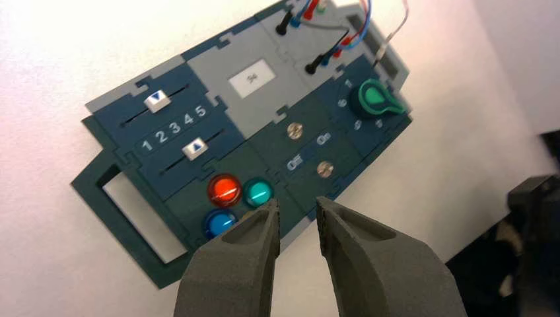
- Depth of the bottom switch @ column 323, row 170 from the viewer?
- 32.0 cm
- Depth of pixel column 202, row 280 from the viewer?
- 7.0 cm
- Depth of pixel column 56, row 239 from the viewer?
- 29.9 cm
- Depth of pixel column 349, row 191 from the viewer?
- 42.7 cm
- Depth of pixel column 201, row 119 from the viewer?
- 28.6 cm
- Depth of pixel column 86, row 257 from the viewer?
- 30.5 cm
